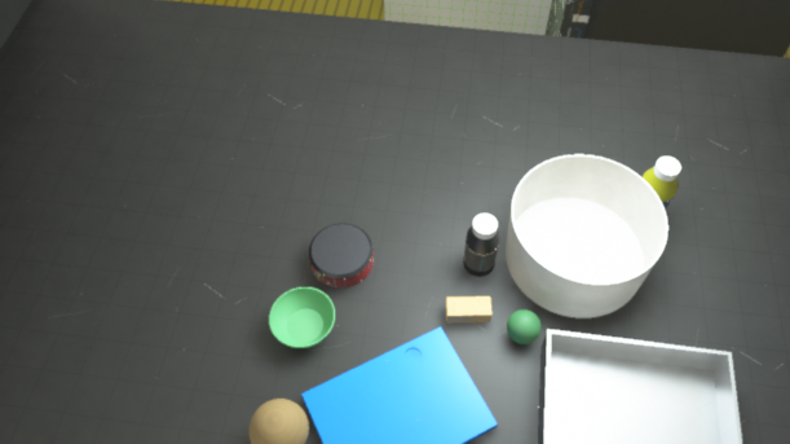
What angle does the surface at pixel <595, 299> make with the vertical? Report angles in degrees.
2
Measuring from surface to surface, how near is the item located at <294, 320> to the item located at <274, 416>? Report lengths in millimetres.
68
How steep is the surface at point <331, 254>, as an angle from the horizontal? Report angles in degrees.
0
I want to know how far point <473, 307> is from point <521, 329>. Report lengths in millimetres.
69
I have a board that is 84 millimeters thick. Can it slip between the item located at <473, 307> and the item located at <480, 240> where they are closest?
No
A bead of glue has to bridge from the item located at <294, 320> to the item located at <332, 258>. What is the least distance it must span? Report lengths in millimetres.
22
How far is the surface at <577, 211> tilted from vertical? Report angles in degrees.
90
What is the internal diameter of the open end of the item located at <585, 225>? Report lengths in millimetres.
191
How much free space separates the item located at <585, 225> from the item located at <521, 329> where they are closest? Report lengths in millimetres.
26
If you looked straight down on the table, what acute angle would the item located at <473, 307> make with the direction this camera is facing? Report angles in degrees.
89
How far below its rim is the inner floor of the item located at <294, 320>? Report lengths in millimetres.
26
